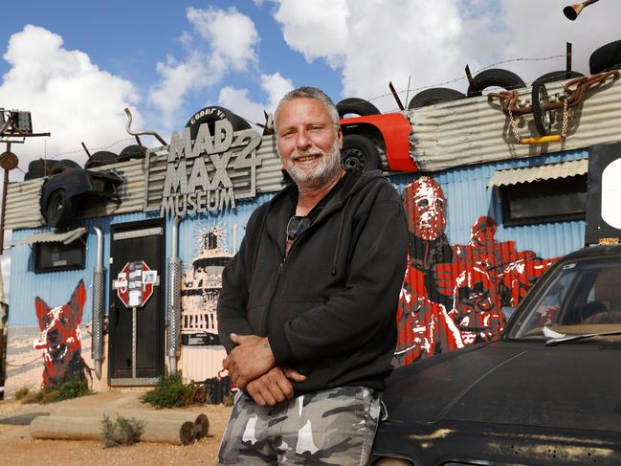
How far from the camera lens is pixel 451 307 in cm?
845

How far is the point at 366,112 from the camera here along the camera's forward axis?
32.1 ft

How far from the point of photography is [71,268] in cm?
1250

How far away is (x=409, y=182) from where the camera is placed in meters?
9.06

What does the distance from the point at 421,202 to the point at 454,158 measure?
2.73ft

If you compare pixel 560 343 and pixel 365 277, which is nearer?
pixel 365 277

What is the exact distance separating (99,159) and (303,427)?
40.6 feet

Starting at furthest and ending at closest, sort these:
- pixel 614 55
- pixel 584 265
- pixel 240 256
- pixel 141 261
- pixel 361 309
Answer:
pixel 141 261, pixel 614 55, pixel 584 265, pixel 240 256, pixel 361 309

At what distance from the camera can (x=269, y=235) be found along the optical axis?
2.25m

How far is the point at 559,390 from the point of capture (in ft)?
6.08

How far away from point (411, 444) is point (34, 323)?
12.9 meters

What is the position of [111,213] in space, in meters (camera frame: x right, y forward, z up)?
(-4.19, 12.09, 0.40)

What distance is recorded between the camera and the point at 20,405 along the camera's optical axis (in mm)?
11812

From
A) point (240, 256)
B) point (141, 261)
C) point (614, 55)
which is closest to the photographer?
point (240, 256)

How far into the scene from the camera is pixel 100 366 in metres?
11.6

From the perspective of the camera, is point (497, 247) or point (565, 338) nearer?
point (565, 338)

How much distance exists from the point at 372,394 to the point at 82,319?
11.4 metres

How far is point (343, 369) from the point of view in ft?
6.01

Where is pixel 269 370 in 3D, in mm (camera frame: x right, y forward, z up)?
(-135, 1884, -452)

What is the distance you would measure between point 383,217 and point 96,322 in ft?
36.0

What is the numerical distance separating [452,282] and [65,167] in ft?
30.5

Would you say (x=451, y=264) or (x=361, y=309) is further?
(x=451, y=264)

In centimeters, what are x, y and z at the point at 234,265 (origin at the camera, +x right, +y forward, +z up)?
(-31, 237, -13)
